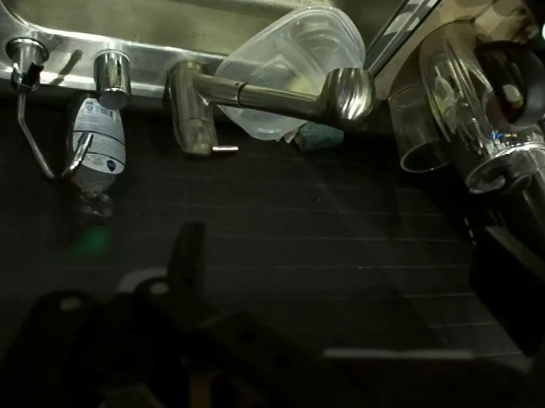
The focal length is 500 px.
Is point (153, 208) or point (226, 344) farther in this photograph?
point (153, 208)

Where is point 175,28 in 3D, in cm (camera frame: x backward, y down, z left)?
(-69.4, -24.8, 13.7)

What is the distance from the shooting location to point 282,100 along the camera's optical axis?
596 millimetres

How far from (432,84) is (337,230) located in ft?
0.90

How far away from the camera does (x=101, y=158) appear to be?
2.150 feet

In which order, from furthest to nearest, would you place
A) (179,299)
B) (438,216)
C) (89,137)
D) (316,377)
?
(438,216)
(89,137)
(179,299)
(316,377)

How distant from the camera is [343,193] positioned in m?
0.88

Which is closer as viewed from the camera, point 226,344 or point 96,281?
point 226,344

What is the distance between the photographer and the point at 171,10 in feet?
2.32

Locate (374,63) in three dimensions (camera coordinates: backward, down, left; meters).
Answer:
(-0.751, -0.212, -0.152)

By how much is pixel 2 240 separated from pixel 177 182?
0.834 ft

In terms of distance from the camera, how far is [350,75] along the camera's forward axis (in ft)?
1.79

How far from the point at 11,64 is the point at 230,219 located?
14.55 inches

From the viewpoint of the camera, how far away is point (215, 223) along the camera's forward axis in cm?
75.5

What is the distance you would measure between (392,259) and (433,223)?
0.431 feet

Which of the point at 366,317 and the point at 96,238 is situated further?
the point at 366,317

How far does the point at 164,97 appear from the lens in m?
0.74

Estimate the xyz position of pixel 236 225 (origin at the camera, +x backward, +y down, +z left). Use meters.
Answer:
(-0.769, 0.033, 0.056)

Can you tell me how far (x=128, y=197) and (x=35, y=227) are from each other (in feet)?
0.43

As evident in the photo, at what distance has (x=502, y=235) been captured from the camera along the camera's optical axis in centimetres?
15.2

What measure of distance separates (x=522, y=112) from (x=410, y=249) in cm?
33.2

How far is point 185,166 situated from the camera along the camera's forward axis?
77.8 cm

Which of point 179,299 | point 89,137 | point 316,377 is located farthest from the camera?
point 89,137
